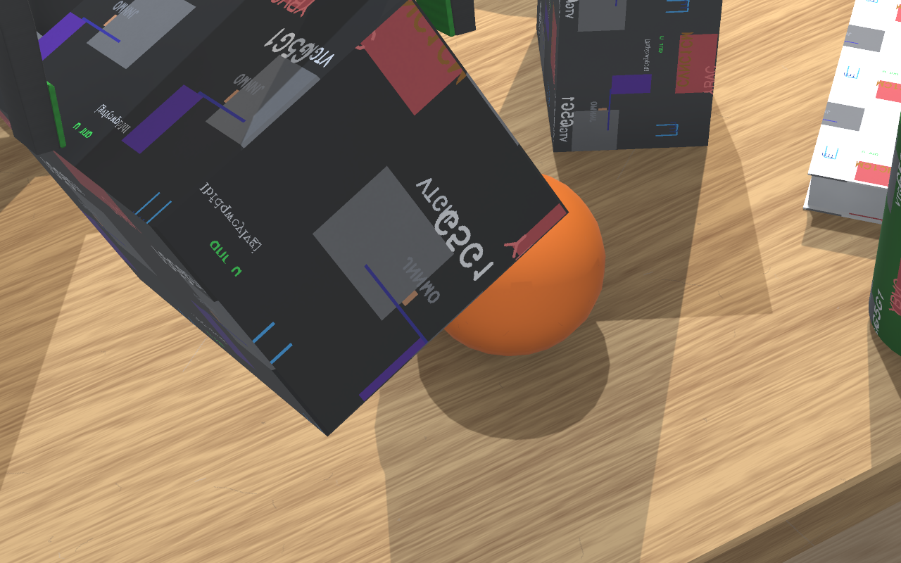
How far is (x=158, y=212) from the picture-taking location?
56.8 centimetres

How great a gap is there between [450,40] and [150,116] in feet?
1.981

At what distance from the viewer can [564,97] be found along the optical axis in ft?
3.695

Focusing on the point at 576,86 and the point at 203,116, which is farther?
the point at 576,86

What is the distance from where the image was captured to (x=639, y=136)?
114.5 centimetres

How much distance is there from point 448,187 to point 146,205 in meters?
0.067

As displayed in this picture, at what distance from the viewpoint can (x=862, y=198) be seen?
1.116 m

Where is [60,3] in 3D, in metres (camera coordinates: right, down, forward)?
(-0.162, -0.115, 1.129)

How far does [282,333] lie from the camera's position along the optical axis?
23.09 inches

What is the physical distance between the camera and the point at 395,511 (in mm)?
1011

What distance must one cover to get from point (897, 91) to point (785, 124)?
1.95 inches

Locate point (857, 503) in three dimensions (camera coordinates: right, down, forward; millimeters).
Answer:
(154, 84, 1035)

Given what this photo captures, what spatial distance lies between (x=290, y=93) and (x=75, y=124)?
7.1 cm

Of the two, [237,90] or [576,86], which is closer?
[237,90]

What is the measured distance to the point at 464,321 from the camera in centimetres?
103.2

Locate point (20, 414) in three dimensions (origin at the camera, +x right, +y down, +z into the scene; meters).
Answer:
(-0.165, 0.051, 1.044)

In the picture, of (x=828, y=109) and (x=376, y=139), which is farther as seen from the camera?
(x=828, y=109)

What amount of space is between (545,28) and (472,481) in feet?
0.754

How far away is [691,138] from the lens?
114.7cm

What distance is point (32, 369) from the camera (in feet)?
3.477
